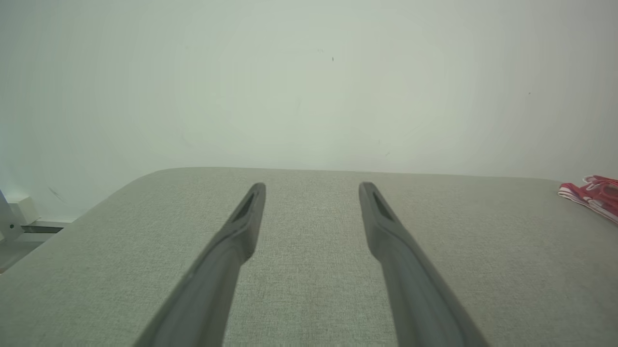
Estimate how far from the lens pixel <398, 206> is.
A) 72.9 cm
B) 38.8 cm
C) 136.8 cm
B)
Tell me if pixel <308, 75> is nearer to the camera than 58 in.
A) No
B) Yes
B)
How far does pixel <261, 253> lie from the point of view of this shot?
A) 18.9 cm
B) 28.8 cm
B)
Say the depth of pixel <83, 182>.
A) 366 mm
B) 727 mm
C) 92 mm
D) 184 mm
B)
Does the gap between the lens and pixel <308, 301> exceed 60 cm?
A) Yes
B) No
B)
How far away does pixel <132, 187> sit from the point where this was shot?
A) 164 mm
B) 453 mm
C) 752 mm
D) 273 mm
B)
